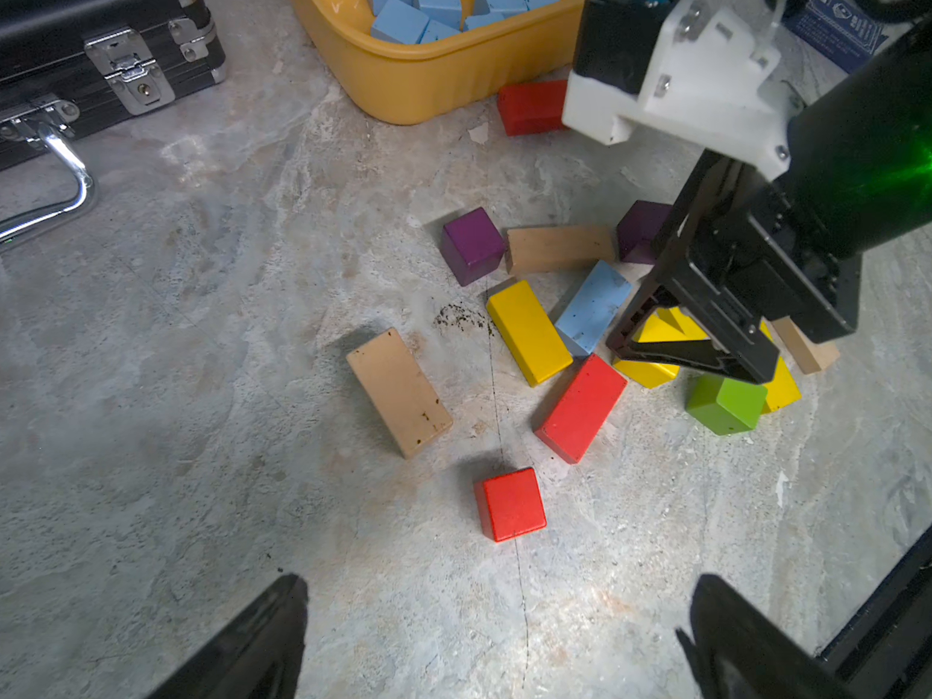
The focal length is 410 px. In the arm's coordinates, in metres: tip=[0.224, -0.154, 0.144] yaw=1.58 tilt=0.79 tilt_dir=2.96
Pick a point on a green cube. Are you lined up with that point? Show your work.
Green cube: at (724, 405)
Where the gripper would land if it went straight down: (450, 534)
Error right in the image: about 0.164 m
Error up in the image: about 0.068 m
Image right, in the arm's axes = (cos(yaw), sin(yaw)) = (cos(1.58), sin(1.58)) = (-0.009, 1.000)
Image up, in the arm's axes = (-sin(yaw), cos(yaw)) = (-1.000, -0.009)
Move = error right * image right + error up * image up = 0.164 * (-0.009, 1.000) + 0.068 * (-1.000, -0.009) = (-0.069, 0.163) m
New position = tip + move = (0.224, -0.154) + (-0.069, 0.163) = (0.155, 0.009) m
Length of the move = sqrt((-0.069)^2 + 0.163^2) = 0.177 m
Lined up (within 0.02 m)? 0.177 >= 0.02, so no
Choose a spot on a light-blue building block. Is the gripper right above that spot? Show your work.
Light-blue building block: at (591, 310)
Where the gripper would land if it went straight down: (450, 534)
Error right in the image: about 0.086 m
Error up in the image: about 0.126 m
Image right, in the arm's axes = (cos(yaw), sin(yaw)) = (cos(1.58), sin(1.58)) = (-0.009, 1.000)
Image up, in the arm's axes = (-sin(yaw), cos(yaw)) = (-1.000, -0.009)
Move = error right * image right + error up * image up = 0.086 * (-0.009, 1.000) + 0.126 * (-1.000, -0.009) = (-0.127, 0.085) m
New position = tip + move = (0.224, -0.154) + (-0.127, 0.085) = (0.097, -0.069) m
Length of the move = sqrt((-0.127)^2 + 0.085^2) = 0.153 m
Lined up (within 0.02 m)? 0.153 >= 0.02, so no
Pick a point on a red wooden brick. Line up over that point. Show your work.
Red wooden brick: at (575, 420)
Where the gripper would land if it went straight down: (450, 534)
Error right in the image: about 0.071 m
Error up in the image: about 0.058 m
Image right, in the arm's axes = (cos(yaw), sin(yaw)) = (cos(1.58), sin(1.58)) = (-0.009, 1.000)
Image up, in the arm's axes = (-sin(yaw), cos(yaw)) = (-1.000, -0.009)
Move = error right * image right + error up * image up = 0.071 * (-0.009, 1.000) + 0.058 * (-1.000, -0.009) = (-0.059, 0.070) m
New position = tip + move = (0.224, -0.154) + (-0.059, 0.070) = (0.165, -0.084) m
Length of the move = sqrt((-0.059)^2 + 0.070^2) = 0.092 m
Lined up to begin with (within 0.02 m)? 0.092 >= 0.02, so no
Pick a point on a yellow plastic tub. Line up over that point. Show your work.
Yellow plastic tub: at (406, 84)
Where the gripper would land if it went straight down: (450, 534)
Error right in the image: about -0.040 m
Error up in the image: about 0.248 m
Image right, in the arm's axes = (cos(yaw), sin(yaw)) = (cos(1.58), sin(1.58)) = (-0.009, 1.000)
Image up, in the arm's axes = (-sin(yaw), cos(yaw)) = (-1.000, -0.009)
Move = error right * image right + error up * image up = -0.040 * (-0.009, 1.000) + 0.248 * (-1.000, -0.009) = (-0.248, -0.042) m
New position = tip + move = (0.224, -0.154) + (-0.248, -0.042) = (-0.024, -0.196) m
Length of the move = sqrt((-0.248)^2 + (-0.042)^2) = 0.252 m
Lined up to begin with (within 0.02 m)? 0.252 >= 0.02, so no
